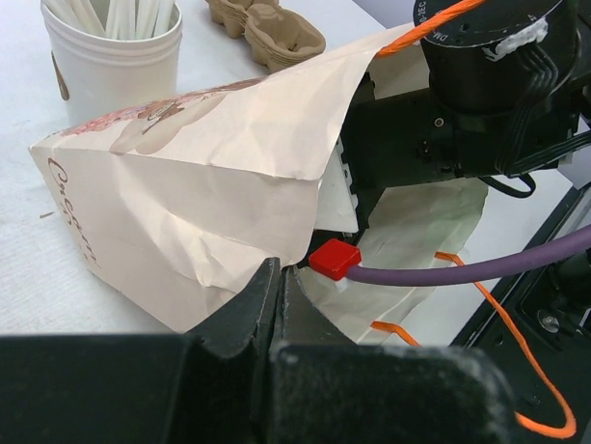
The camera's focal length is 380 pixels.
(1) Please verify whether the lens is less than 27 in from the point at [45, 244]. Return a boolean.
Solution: True
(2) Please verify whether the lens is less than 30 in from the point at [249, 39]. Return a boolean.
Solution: True
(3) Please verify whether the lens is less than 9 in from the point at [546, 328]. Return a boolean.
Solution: False
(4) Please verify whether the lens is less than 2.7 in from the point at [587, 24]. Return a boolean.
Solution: False
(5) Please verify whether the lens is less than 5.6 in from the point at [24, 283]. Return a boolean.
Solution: False
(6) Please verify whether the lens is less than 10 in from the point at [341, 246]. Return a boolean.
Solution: True
